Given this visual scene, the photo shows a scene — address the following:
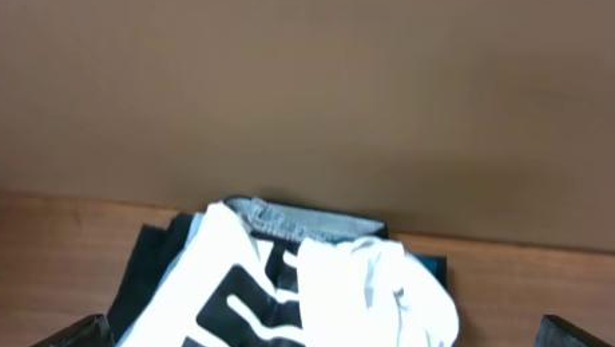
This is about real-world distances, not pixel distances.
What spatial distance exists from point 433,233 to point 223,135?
0.239 metres

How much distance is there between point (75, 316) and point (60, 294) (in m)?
0.033

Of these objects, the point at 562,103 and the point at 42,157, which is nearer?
the point at 562,103

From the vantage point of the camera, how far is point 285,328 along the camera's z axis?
0.275 m

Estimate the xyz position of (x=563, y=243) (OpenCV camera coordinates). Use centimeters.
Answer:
(25.8, 7.0, 42.2)

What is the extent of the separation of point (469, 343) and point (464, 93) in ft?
0.792

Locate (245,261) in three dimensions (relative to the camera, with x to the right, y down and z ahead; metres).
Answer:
(-0.043, 0.062, 0.304)

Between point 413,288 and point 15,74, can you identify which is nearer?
point 413,288

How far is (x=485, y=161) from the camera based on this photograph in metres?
0.330

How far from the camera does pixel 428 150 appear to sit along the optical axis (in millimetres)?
330

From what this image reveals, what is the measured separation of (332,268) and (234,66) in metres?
0.149

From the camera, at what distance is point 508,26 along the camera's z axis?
227 mm

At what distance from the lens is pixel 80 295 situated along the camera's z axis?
44.8 centimetres

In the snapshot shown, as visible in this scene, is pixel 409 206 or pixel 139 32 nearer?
pixel 139 32

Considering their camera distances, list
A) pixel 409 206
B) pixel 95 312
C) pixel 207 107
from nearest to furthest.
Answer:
pixel 207 107, pixel 409 206, pixel 95 312

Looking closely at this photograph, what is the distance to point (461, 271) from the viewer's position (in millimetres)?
426

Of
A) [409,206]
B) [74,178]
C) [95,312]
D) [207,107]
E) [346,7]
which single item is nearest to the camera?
[346,7]

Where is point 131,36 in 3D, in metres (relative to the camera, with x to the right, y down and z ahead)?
(-0.112, -0.087, 0.283)

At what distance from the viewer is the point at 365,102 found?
0.973 feet

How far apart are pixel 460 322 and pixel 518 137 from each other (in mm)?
193

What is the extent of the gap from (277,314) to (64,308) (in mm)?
275

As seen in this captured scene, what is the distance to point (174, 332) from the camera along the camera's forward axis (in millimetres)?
272

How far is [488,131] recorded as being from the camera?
0.301m
